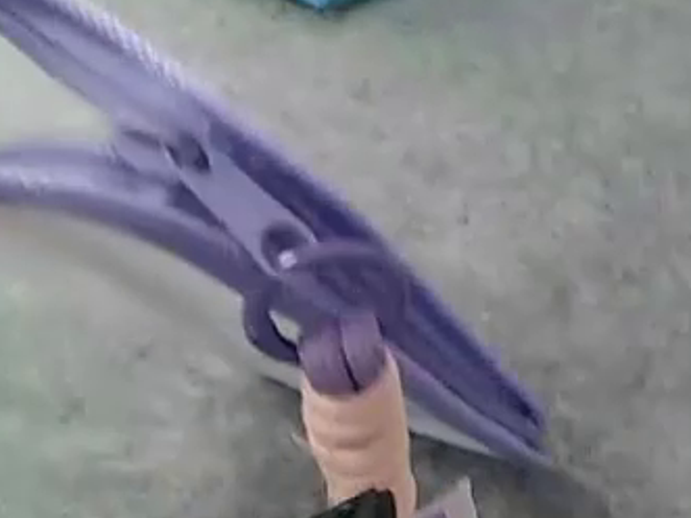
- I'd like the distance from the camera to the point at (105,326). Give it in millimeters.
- About 366 mm.
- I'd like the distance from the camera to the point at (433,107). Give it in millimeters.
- About 427 mm.
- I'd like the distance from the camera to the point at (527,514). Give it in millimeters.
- About 273 mm.
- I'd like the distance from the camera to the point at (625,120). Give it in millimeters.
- About 394 mm.
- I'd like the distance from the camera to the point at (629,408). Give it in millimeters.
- About 291 mm.
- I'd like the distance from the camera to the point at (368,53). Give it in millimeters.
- About 469 mm.
